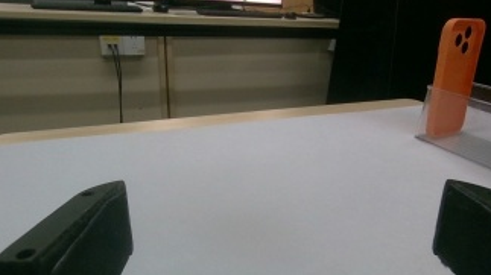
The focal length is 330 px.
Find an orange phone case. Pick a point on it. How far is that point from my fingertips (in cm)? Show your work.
Where the fingertips would meet: at (276, 195), depth ≈ 11.4 cm
Orange phone case: at (464, 31), depth ≈ 41.9 cm
Forward = object depth - fingertip depth = 41.9 - 11.4 = 30.5 cm
Right of the fingertips ≈ 26.7 cm
Down from the fingertips ≈ -19.0 cm
Distance = √(forward² + right² + down²) = √(30.5² + 26.7² + (-19.0)²) = 44.8 cm
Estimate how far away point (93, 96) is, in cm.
136.9
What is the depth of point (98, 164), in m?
0.345
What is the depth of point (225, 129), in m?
0.451
